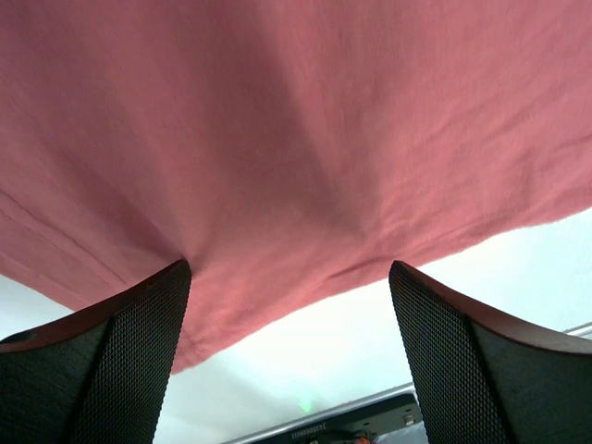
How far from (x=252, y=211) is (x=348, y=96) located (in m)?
0.054

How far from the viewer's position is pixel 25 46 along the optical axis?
0.087 meters

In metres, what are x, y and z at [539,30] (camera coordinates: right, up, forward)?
(0.074, 0.059, 0.109)

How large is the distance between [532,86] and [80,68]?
0.459 ft

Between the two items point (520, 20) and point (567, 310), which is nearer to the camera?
point (520, 20)

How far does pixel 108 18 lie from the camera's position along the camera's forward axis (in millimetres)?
87

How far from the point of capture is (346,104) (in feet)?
0.376

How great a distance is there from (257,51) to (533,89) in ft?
0.314

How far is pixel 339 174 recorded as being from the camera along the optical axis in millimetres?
134

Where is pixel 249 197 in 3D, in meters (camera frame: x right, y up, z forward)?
(-0.017, 0.010, 0.133)

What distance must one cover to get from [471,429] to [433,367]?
0.073ft

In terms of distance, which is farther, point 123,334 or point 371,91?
point 371,91

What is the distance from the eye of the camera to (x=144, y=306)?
0.103 meters

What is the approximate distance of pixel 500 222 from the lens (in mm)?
174

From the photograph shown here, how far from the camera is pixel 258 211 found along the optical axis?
0.455 ft

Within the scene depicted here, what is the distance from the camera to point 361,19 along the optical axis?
98mm

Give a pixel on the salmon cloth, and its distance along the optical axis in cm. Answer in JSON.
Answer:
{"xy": [296, 120], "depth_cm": 11.5}

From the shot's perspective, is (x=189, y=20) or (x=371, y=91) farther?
(x=371, y=91)
